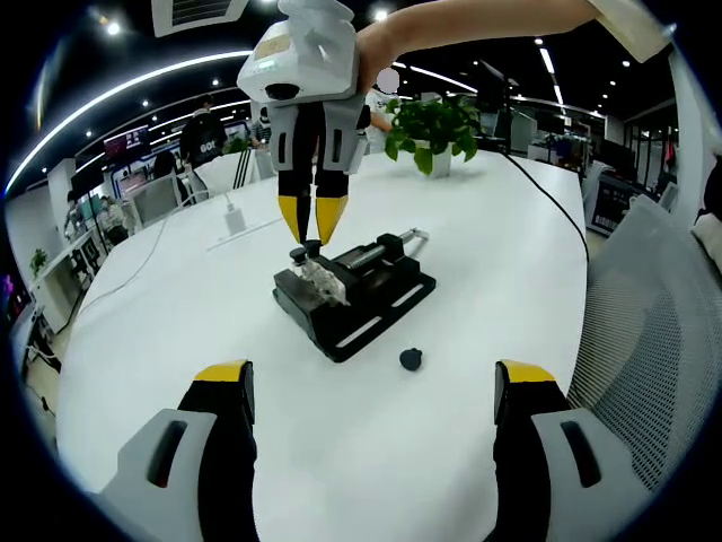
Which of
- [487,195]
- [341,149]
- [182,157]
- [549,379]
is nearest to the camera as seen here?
[549,379]

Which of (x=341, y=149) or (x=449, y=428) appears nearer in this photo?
(x=449, y=428)

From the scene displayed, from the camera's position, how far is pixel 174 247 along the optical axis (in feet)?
1.474

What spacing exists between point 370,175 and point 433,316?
715 millimetres

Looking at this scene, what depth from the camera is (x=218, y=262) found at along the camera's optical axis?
365mm

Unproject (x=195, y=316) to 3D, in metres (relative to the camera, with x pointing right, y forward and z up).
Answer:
(-0.226, 0.247, -0.069)

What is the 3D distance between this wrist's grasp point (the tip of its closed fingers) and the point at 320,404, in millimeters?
79

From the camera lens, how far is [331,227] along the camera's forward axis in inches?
7.79

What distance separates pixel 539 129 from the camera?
10.853 feet

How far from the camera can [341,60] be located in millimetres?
108

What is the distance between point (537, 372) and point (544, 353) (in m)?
0.137

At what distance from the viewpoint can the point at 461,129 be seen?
61.1cm

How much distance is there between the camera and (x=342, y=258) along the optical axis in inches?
11.54

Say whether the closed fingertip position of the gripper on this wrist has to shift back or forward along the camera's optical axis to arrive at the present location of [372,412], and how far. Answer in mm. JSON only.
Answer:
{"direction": "forward", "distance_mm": 38}

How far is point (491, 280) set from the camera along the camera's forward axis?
0.897ft

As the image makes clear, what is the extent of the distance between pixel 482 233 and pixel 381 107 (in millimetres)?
1379

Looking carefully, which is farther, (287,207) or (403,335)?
(403,335)

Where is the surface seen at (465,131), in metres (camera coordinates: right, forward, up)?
(0.301, 0.618, 0.412)

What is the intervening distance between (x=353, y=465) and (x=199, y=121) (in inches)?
99.27

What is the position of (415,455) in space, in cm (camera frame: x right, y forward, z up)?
(3.2, 12.1, -12.9)

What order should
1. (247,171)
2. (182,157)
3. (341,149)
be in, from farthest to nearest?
1. (182,157)
2. (247,171)
3. (341,149)

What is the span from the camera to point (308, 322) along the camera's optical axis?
20.0 cm

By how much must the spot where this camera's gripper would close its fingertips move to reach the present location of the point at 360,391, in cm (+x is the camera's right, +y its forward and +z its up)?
(-1.0, 5.4, -4.2)

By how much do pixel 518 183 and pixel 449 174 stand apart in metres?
0.267

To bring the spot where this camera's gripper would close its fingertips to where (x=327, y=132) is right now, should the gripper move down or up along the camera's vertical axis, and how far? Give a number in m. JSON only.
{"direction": "up", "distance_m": 0.159}

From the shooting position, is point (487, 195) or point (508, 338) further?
point (487, 195)

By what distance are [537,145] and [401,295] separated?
5.242 metres
